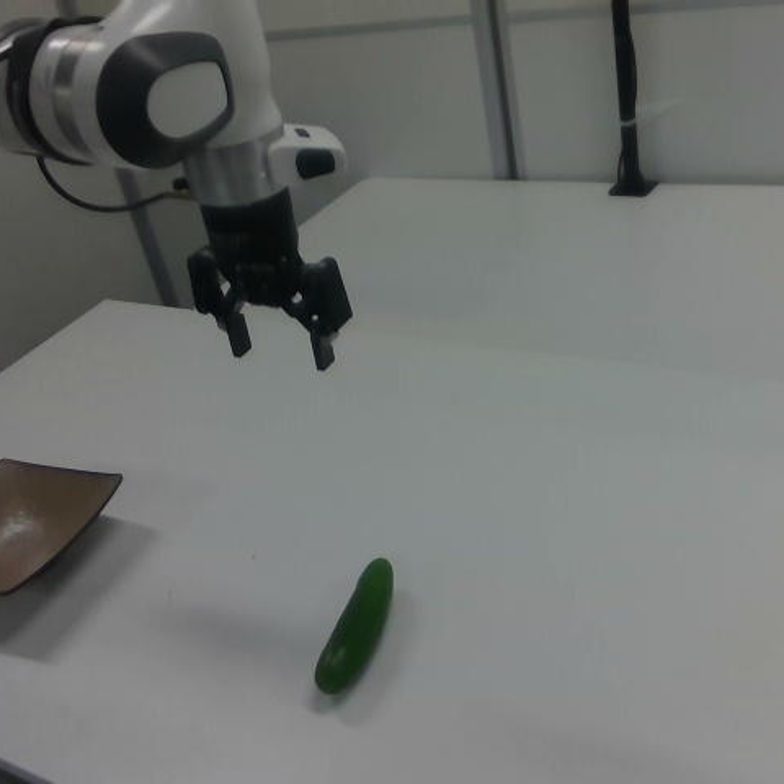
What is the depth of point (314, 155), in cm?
79.6
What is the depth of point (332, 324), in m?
0.85
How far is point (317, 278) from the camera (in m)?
0.82
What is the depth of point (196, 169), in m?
0.77
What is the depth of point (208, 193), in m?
0.78
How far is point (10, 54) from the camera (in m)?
0.70
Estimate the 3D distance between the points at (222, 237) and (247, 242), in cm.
2.1
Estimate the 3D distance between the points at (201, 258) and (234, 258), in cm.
7.2
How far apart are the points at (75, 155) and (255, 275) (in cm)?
19.0
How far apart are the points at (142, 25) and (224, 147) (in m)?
0.11
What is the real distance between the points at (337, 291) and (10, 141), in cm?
27.6
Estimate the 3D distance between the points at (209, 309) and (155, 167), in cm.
22.0
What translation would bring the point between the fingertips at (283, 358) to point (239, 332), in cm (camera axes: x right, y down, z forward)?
-4.2, -2.4, 0.6
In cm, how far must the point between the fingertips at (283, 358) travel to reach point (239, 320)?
5.4
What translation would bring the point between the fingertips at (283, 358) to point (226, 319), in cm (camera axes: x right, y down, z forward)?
-5.0, -3.5, -1.3
